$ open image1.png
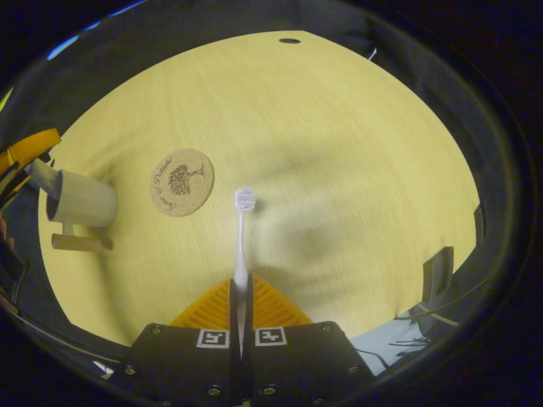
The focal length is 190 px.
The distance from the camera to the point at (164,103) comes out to 28.1 cm.
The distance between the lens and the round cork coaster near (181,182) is 22.3 cm.
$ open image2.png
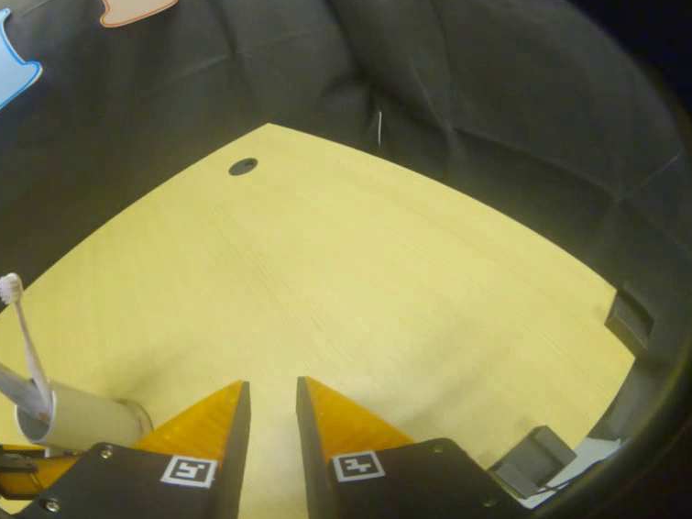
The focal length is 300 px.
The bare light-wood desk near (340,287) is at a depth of 27.6 cm.
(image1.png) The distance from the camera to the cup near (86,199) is 16.6 cm.
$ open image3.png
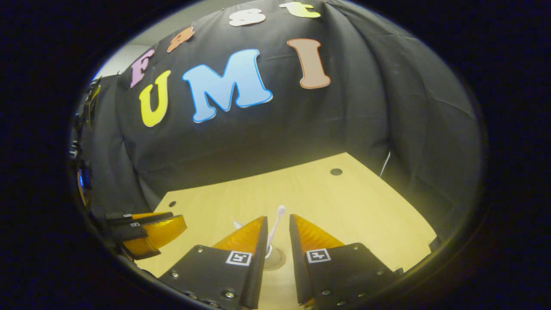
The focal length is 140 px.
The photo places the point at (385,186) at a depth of 38.1 cm.
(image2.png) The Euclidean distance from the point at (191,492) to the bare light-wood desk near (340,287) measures 23.4 cm.
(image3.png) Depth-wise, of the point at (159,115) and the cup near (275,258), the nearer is the cup near (275,258).
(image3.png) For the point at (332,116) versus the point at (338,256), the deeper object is the point at (332,116).
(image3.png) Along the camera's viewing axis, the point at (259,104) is 50.5 cm out.
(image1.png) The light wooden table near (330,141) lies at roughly 22.8 cm from the camera.
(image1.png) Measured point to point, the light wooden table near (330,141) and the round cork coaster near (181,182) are 20.4 cm apart.
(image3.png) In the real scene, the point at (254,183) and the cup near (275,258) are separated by 41.5 cm, point to point.
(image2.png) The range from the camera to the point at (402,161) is 67.1 cm.
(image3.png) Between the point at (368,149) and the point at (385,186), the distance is 32.5 cm.
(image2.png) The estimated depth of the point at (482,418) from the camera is 17.3 cm.
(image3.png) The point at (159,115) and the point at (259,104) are 48.1 cm apart.
